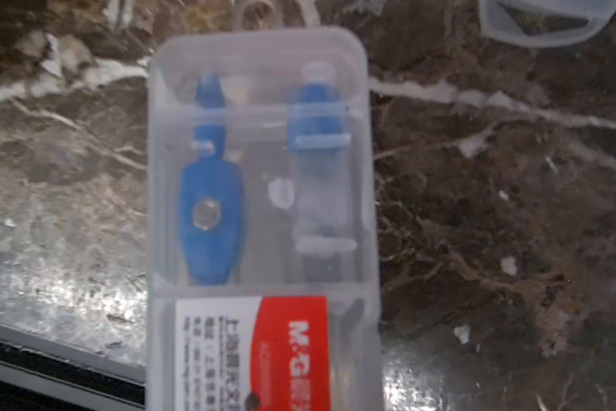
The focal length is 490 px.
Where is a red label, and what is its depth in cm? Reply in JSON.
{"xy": [292, 323], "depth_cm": 7.6}
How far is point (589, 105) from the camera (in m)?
0.16
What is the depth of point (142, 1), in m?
0.17
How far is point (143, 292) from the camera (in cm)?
18.0
